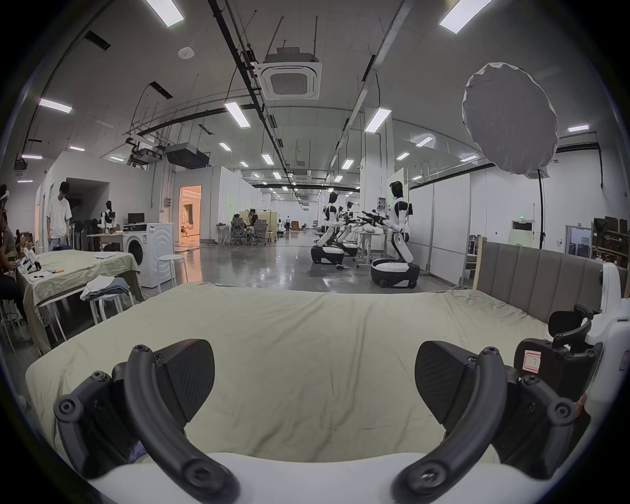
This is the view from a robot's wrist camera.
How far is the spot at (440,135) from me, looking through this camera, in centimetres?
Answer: Approx. 598.9 centimetres.
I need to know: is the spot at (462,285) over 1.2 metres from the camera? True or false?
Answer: True.
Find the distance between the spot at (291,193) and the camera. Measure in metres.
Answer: Approx. 8.129 metres.
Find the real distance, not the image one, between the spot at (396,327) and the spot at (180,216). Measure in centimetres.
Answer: Approx. 864.4 centimetres.
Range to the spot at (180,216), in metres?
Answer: Approx. 6.513 metres.
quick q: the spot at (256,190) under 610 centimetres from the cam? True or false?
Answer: False.
